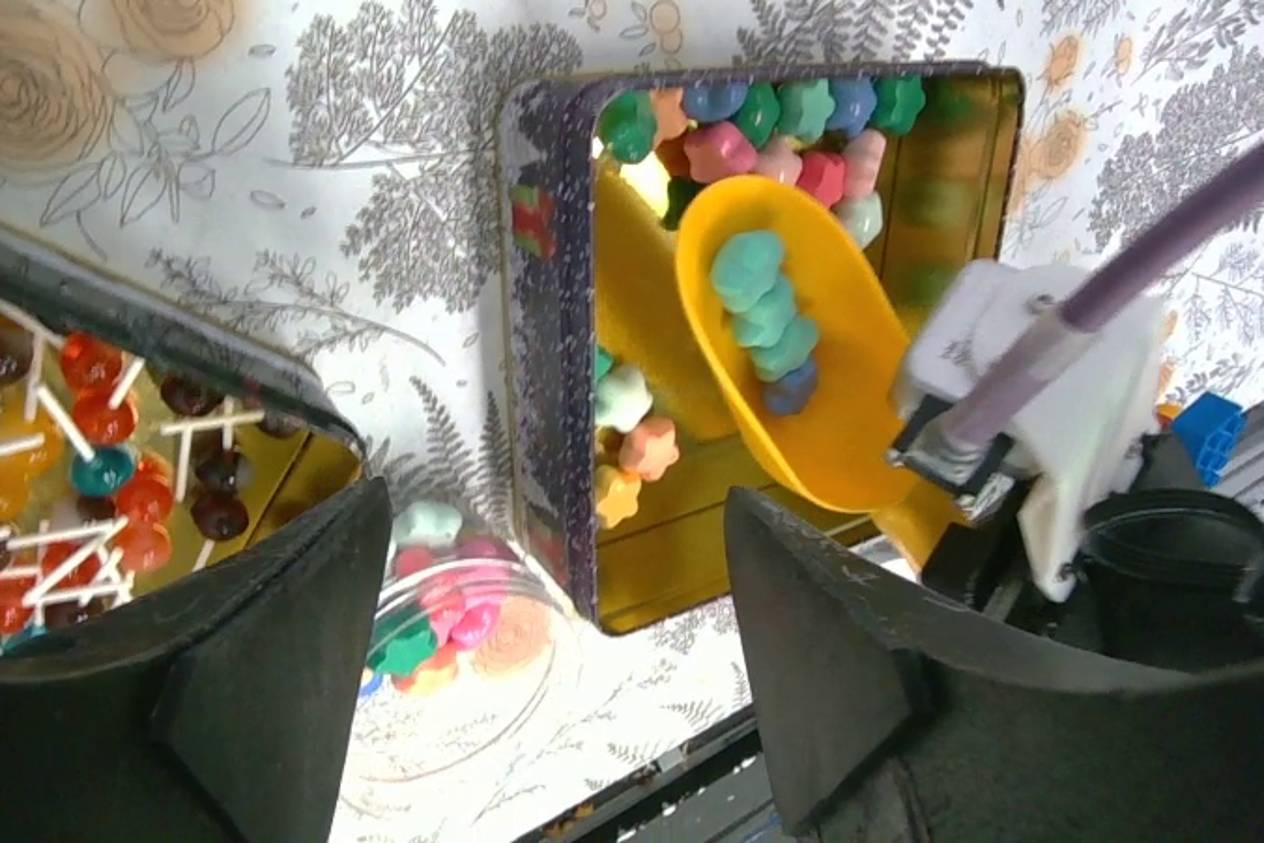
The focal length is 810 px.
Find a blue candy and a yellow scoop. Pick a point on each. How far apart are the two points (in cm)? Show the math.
Blue candy: pixel (745, 271), depth ≈ 22.3 cm
Yellow scoop: pixel (816, 449), depth ≈ 26.4 cm
Offset in the image plane ≈ 6.1 cm
Depth offset = 26.4 - 22.3 = 4.1 cm
Straight-line distance = sqrt(offset in the image plane^2 + depth offset^2) = sqrt(6.1^2 + 4.1^2) = 7.3 cm
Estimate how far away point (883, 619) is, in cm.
8.5
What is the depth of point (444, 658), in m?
0.276
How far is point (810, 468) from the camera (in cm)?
26.0
